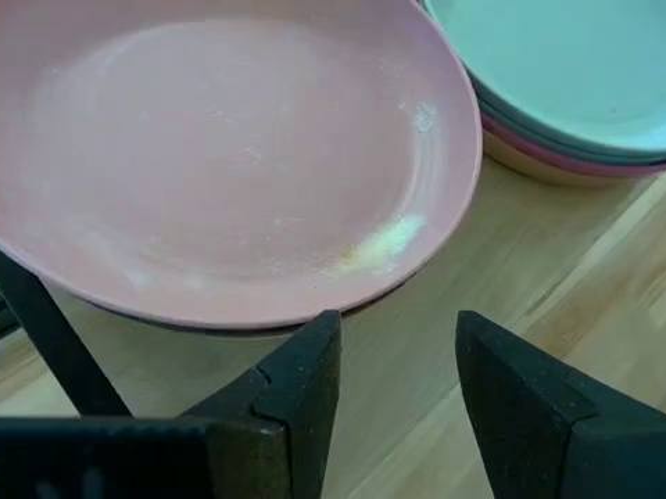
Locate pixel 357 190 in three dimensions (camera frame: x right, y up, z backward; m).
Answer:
(0.011, 0.025, -0.190)

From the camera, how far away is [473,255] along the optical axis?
0.217 meters

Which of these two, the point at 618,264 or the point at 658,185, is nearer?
the point at 618,264

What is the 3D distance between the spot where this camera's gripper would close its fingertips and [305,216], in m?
0.085

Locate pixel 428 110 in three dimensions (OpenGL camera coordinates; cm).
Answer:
(4.4, 6.5, -20.7)

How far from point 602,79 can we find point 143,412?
0.282m

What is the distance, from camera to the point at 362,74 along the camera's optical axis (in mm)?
217

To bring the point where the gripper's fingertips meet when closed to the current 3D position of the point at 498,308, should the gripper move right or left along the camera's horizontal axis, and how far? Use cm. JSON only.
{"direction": "right", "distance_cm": 6.1}

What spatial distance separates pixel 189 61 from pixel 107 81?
35mm

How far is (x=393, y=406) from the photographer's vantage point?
18.4 cm

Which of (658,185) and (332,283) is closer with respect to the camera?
(332,283)

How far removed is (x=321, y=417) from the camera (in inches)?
3.06

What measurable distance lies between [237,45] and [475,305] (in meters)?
0.165

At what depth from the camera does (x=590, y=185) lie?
0.237 meters

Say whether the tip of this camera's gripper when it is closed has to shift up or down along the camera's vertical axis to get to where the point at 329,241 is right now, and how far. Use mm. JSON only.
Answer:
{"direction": "up", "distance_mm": 23}

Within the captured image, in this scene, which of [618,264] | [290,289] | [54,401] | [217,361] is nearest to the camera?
[290,289]

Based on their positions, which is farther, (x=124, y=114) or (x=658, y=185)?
(x=658, y=185)

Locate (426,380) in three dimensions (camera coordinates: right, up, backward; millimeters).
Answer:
(40, -56, -190)

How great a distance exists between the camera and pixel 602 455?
51 millimetres

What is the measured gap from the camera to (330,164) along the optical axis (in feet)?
0.636

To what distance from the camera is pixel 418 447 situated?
12.45 inches

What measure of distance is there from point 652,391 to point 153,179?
1.342 ft

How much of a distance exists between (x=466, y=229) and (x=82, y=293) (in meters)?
0.167

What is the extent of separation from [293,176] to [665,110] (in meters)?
0.209

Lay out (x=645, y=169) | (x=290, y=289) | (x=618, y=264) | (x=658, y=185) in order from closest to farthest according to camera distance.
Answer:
1. (x=290, y=289)
2. (x=645, y=169)
3. (x=618, y=264)
4. (x=658, y=185)

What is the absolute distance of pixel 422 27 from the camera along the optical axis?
21.0cm

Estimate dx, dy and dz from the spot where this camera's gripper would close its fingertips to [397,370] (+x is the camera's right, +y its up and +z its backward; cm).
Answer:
(1.0, -3.2, -8.1)
